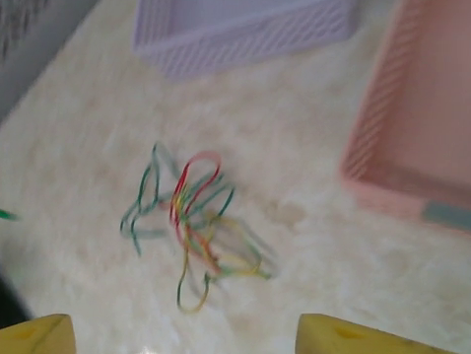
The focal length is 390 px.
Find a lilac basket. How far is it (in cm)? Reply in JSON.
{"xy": [219, 7], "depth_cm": 54.4}
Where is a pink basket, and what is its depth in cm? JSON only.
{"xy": [421, 160], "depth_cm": 34.9}
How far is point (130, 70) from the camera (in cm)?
58.1
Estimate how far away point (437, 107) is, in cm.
35.9
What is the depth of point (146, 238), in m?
0.45
